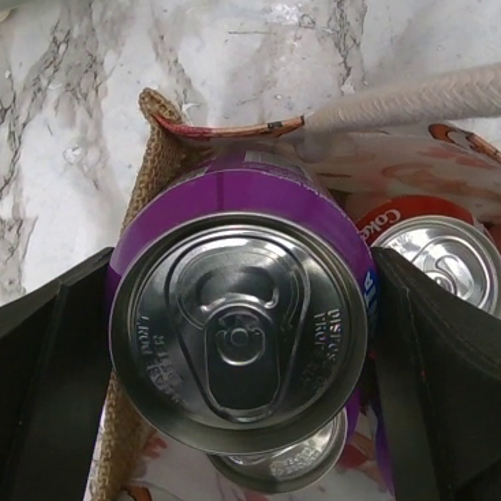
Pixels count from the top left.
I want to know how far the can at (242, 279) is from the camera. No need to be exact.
4 inches
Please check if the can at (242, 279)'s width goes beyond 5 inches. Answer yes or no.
no
